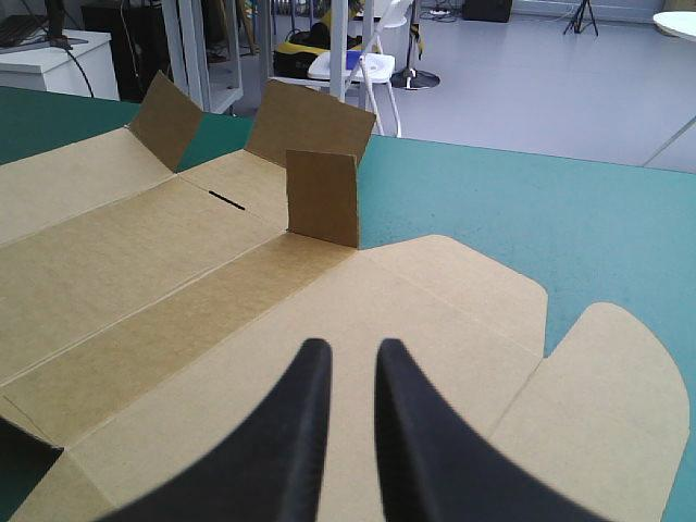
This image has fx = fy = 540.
Which is nearer in depth, pixel [609, 89] or the board seen at [164, 272]? Answer: The board seen at [164, 272] is nearer the lens.
How far off is pixel [127, 249] from whoever took this picture? Answer: Close to 506 millimeters.
Check if pixel [611, 373] is closer to camera than pixel [214, 156]. Answer yes or no. Answer: yes
How far is pixel [104, 246] from where the picture was taken? Answer: The camera is 509 millimeters from pixel [104, 246].
Estimate the real-world distance between pixel [56, 385] and pixel [214, 156]. Answer: About 392 millimeters.
Is pixel [56, 385] in front of pixel [420, 275], as seen from the camera? Answer yes or no. Answer: yes
Please determine how far apart pixel [127, 249] and the board seen at [164, 272] are. Answer: It comes to 53 millimeters.
